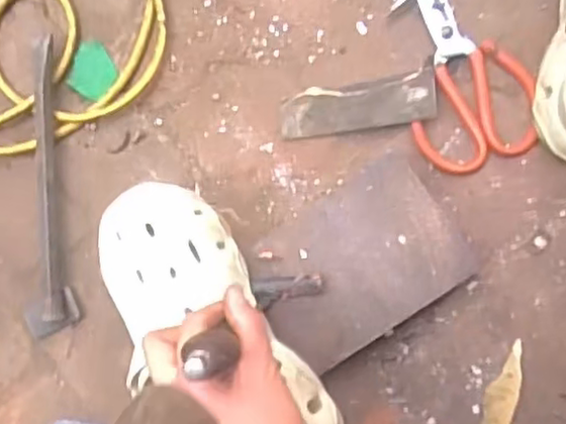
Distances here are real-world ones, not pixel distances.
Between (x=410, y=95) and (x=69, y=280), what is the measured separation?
1.169 feet

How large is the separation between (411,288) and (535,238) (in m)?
0.120

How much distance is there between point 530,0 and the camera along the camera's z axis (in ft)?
1.876

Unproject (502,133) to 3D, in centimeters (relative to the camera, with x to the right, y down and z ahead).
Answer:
(18.1, -6.5, 58.4)

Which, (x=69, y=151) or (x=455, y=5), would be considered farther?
(x=69, y=151)

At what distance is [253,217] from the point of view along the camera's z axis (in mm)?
637

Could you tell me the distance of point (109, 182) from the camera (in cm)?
65.0

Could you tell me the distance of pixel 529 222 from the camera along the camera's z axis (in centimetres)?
58.8

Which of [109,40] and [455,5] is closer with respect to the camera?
[455,5]

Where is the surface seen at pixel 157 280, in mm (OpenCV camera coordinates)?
(-95, 51, 527)

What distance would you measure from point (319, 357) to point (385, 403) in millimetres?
89

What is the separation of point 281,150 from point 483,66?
0.603ft

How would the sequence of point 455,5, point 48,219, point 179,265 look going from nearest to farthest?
point 179,265 < point 455,5 < point 48,219

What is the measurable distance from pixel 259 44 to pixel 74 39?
17.9 cm

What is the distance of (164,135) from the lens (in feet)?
2.115

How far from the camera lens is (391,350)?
2.007ft

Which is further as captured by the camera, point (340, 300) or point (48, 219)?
point (48, 219)

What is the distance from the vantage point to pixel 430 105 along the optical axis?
585mm

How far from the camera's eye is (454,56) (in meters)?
0.589

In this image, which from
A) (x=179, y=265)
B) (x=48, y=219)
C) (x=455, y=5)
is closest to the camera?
(x=179, y=265)

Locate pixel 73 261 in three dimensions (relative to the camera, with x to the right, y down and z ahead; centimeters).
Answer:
(-19.9, 4.7, 66.0)

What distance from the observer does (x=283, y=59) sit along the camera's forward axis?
2.042 ft

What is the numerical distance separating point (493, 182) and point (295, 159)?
17.0cm
